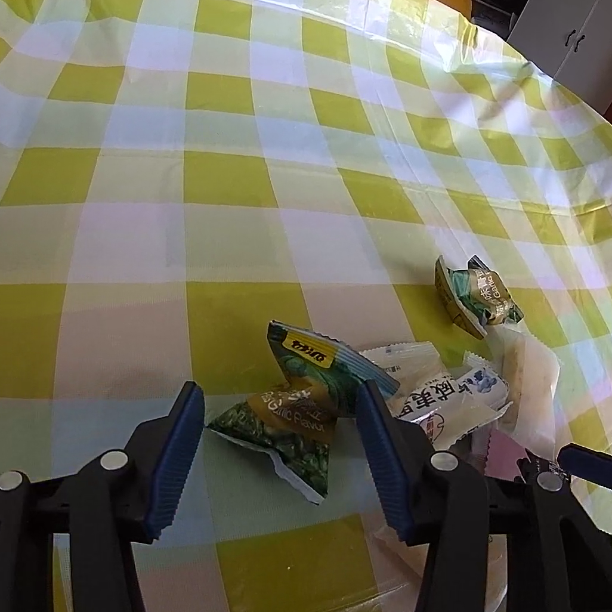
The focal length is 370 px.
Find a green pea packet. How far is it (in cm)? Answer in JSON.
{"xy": [287, 421], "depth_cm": 12.1}
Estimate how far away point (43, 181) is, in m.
0.178
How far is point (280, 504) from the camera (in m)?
0.121
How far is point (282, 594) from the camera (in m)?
0.100
